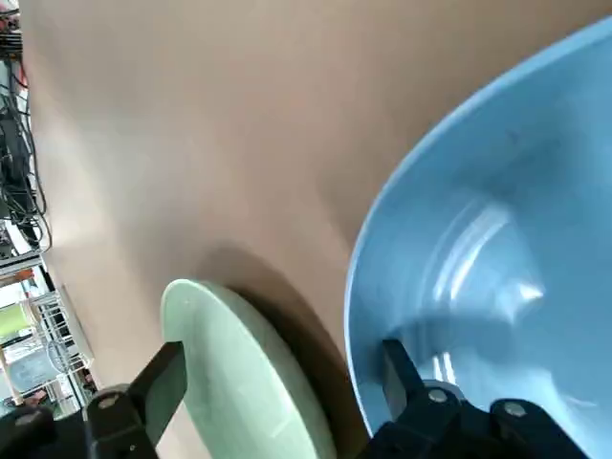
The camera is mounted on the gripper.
Query: the depth at the surface at (171, 354)? A rough figure will do.
Result: Roughly 14 cm.
Query: Please report the distance between the lens and the surface at (419, 32). A rough figure will do.
Result: Roughly 12 cm.
Query: Range to the surface at (120, 250)? A rough figure will do.
Result: Roughly 45 cm.
Query: So how far is the surface at (419, 32) from the surface at (580, 216)? A rough figure will do.
Result: Roughly 7 cm.
Query: How far does the surface at (173, 426) lie from the point of view of this shot? A rough figure will do.
Result: Roughly 50 cm.
Query: How much is the distance from the surface at (131, 311) to the surface at (278, 213)? A rough figure will do.
Result: Roughly 38 cm.
Query: What's the distance to the surface at (580, 216) from the camera position? A rough figure will do.
Result: Roughly 10 cm.
Query: closest to cam between the surface at (278, 213) and the surface at (131, 311)?
Result: The surface at (278, 213).
